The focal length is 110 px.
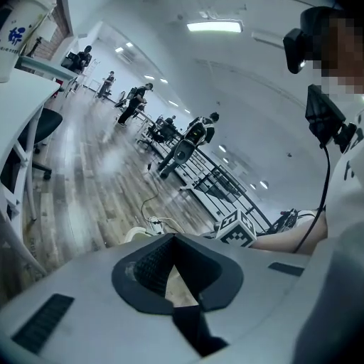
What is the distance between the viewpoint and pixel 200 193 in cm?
305.3

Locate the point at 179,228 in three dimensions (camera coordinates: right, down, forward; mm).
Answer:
(-28, 646, 1424)

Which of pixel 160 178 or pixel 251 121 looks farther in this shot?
pixel 251 121

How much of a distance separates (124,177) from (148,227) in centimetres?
75.1

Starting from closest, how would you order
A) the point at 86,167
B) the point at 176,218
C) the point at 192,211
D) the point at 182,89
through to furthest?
the point at 86,167
the point at 176,218
the point at 192,211
the point at 182,89

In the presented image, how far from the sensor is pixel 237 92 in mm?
2738

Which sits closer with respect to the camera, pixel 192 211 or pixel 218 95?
pixel 192 211

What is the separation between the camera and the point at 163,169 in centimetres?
247.5

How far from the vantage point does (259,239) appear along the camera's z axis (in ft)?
0.70

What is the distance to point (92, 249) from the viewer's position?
50.2 cm

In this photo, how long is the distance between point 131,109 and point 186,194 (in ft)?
10.15

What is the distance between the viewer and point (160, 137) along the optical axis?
2974 mm

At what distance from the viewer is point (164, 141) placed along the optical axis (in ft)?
10.15

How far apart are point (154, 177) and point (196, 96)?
3.62 m

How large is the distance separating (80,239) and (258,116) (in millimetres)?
4848

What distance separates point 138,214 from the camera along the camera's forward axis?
106.4 cm

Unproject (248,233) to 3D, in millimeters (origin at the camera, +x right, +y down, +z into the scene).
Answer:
(140, 106, 196)

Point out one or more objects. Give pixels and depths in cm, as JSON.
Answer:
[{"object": "bin", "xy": [131, 233], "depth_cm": 44.9}]
